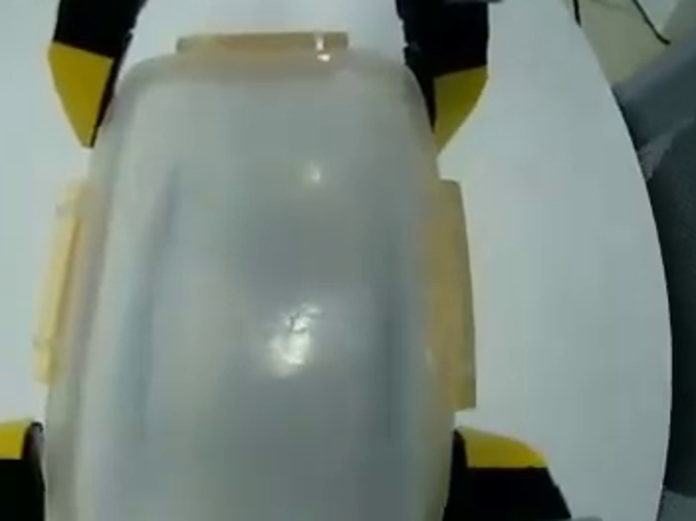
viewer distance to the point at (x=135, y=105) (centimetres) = 14.0
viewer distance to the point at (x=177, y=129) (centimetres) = 14.6
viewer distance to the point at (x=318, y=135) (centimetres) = 15.4
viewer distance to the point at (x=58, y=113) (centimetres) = 19.4
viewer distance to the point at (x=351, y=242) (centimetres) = 14.9
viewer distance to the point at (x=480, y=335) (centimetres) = 18.1
